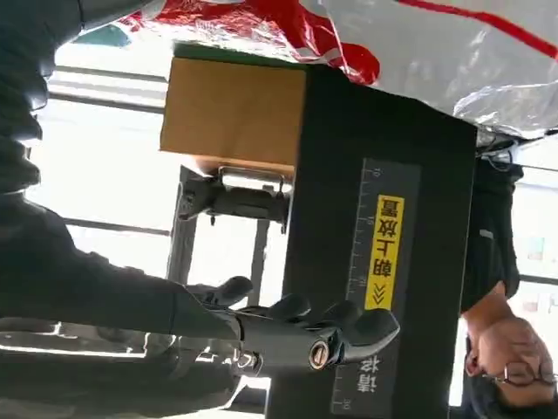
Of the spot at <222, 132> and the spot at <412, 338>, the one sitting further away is the spot at <222, 132>.
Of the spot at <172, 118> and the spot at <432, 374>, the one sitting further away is the spot at <172, 118>.
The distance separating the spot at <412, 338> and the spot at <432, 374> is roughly 43 mm.
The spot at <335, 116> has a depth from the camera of 382 mm.
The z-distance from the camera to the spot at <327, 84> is 387 mm.
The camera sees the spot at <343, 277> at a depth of 376 mm.
